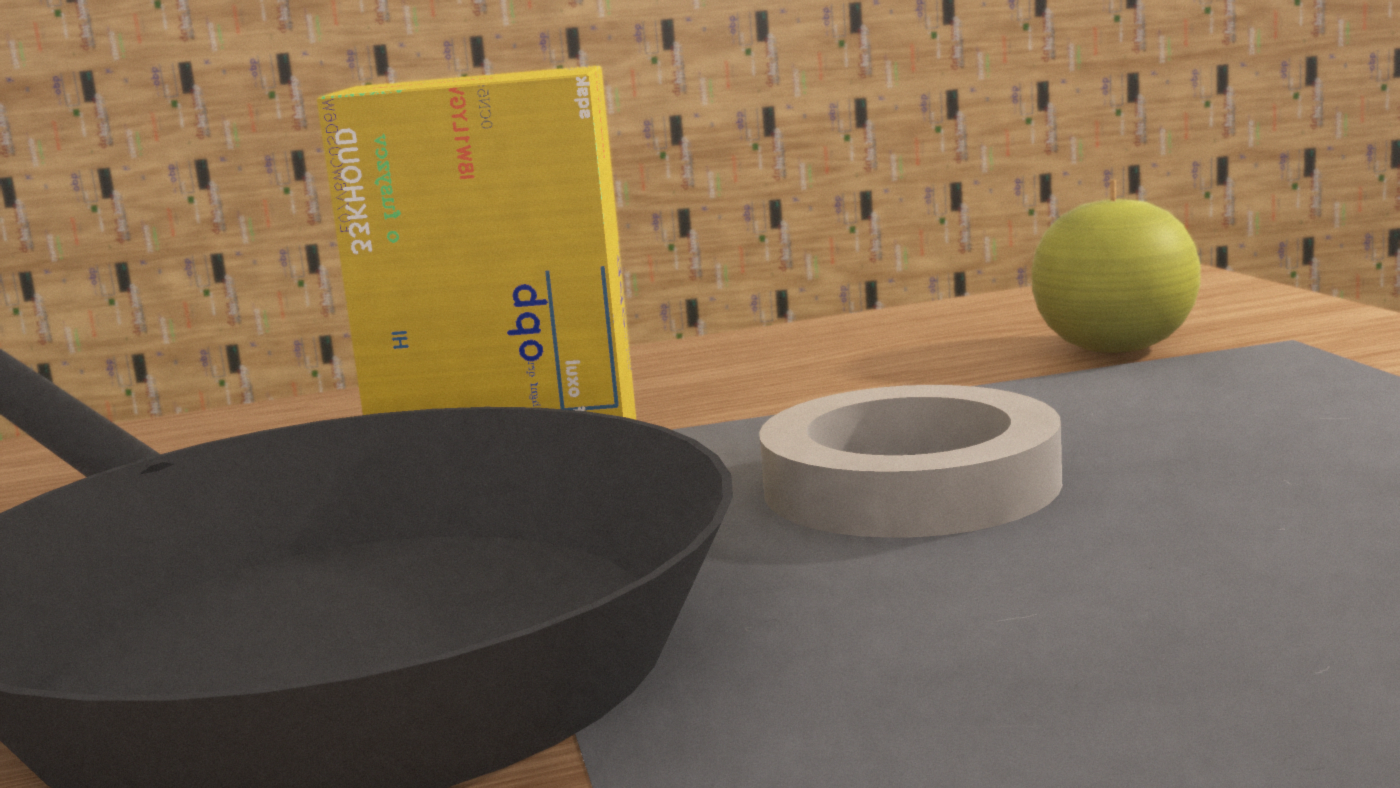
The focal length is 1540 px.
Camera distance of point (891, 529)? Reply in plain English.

Somewhere near 53 centimetres.

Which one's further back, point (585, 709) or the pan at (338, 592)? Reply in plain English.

The pan at (338, 592) is further.

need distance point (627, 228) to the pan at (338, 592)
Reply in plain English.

Straight line: 318 centimetres.

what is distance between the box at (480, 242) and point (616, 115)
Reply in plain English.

About 307 centimetres apart.

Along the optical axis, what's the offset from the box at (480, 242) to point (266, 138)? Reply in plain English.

296 centimetres farther.

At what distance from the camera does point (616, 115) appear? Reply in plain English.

Roughly 360 centimetres.

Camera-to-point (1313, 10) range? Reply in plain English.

Roughly 367 centimetres from the viewpoint.

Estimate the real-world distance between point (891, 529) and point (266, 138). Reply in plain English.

About 326 centimetres apart.

